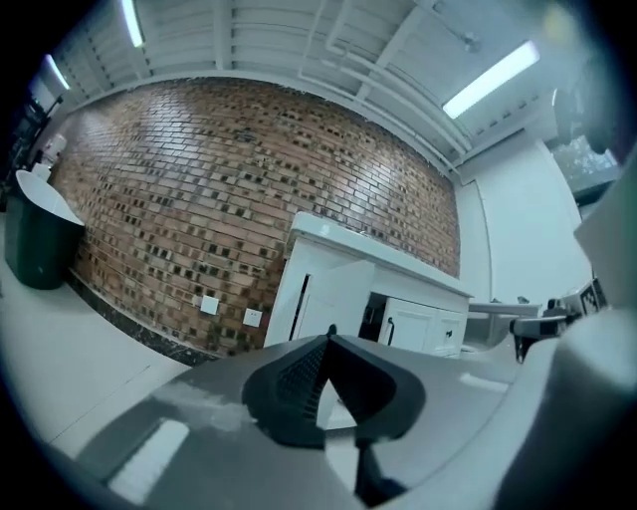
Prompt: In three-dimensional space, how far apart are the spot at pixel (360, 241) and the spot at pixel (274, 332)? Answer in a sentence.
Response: In the real scene, the spot at pixel (360, 241) and the spot at pixel (274, 332) are separated by 0.352m, point to point.

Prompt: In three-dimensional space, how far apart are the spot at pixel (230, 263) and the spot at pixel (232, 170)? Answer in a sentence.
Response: In the real scene, the spot at pixel (230, 263) and the spot at pixel (232, 170) are separated by 0.603m, point to point.

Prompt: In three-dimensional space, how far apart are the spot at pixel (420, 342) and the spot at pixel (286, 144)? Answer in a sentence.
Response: In the real scene, the spot at pixel (420, 342) and the spot at pixel (286, 144) are separated by 1.405m, point to point.

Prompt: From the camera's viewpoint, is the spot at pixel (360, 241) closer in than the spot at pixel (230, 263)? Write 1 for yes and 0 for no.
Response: 1

